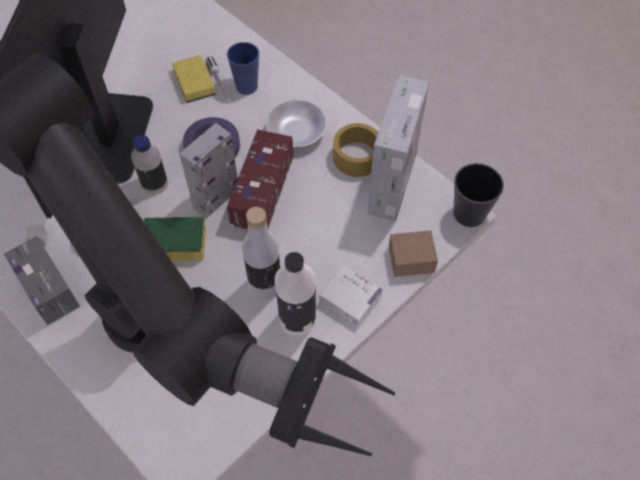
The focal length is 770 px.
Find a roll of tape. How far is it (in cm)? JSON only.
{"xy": [353, 136], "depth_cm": 152.8}
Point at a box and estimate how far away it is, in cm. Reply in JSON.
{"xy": [210, 169], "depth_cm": 135.6}
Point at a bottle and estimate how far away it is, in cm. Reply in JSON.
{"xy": [149, 166], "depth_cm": 140.2}
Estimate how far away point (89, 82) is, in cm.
137.3
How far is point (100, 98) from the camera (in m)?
1.435
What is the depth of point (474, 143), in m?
2.516
